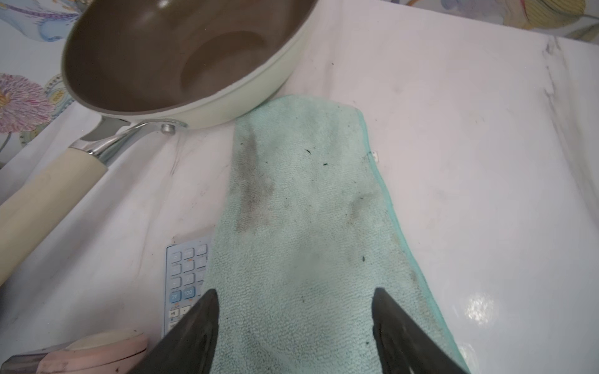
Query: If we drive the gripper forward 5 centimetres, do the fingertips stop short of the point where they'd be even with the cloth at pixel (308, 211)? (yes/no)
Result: yes
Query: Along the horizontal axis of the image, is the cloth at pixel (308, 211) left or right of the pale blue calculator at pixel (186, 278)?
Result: right
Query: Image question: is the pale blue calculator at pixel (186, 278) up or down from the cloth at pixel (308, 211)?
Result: down
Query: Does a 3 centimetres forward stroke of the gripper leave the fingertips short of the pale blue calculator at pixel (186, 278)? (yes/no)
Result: yes
